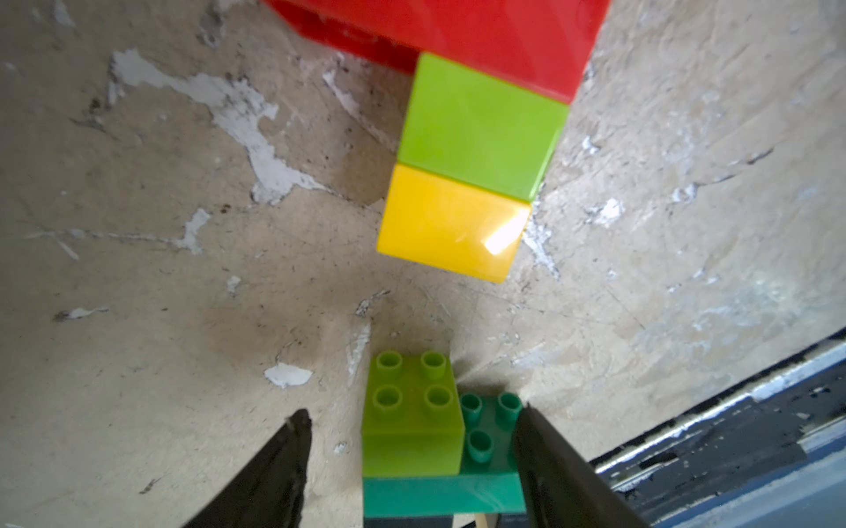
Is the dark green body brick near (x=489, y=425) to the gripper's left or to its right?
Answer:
To center on the dark green body brick near (x=489, y=425), the arm must translate right.
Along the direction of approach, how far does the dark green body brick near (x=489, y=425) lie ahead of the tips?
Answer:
Along the gripper's pointing direction, the dark green body brick near (x=489, y=425) lies ahead of the fingertips by 0.011 m.
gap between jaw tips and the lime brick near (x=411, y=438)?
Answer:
The lime brick near (x=411, y=438) sits 0.006 m from the gripper's fingertips.
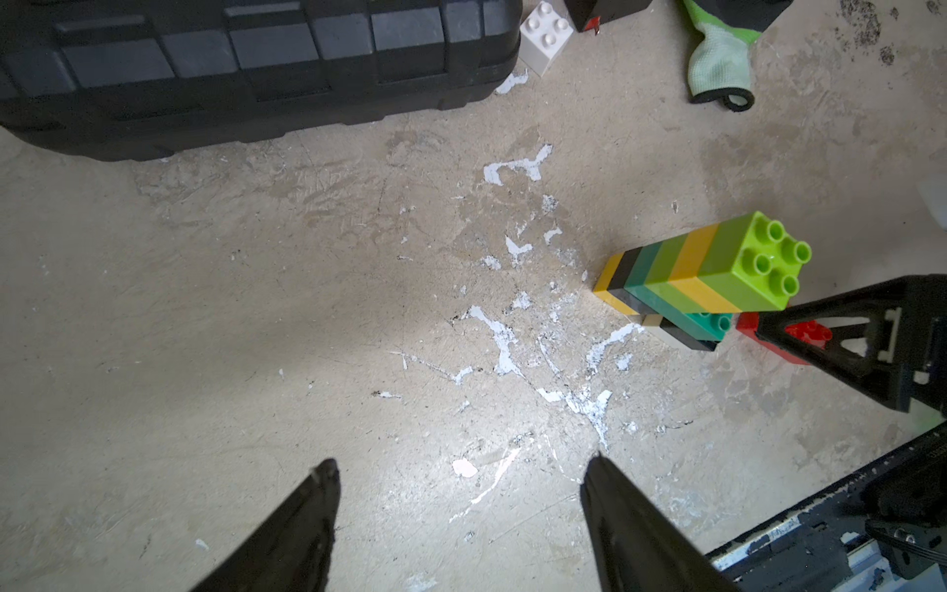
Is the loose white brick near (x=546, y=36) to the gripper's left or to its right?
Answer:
To center on the loose white brick near (x=546, y=36), the arm must translate right.
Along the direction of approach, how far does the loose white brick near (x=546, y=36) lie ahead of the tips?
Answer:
Along the gripper's pointing direction, the loose white brick near (x=546, y=36) lies ahead of the fingertips by 0.236 m.
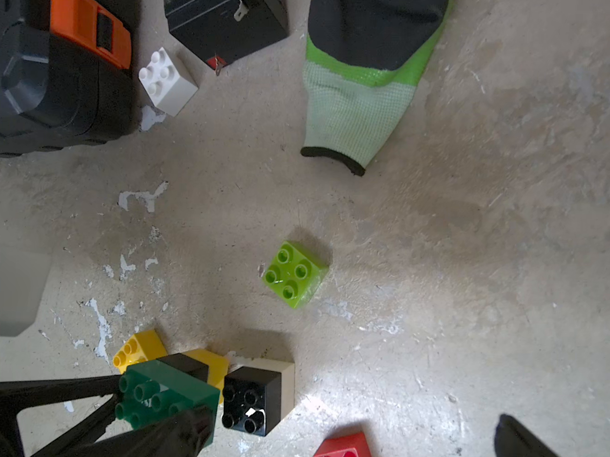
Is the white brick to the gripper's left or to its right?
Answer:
To center on the white brick, the arm must translate left.
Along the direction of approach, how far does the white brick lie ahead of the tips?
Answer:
Along the gripper's pointing direction, the white brick lies ahead of the fingertips by 0.213 m.
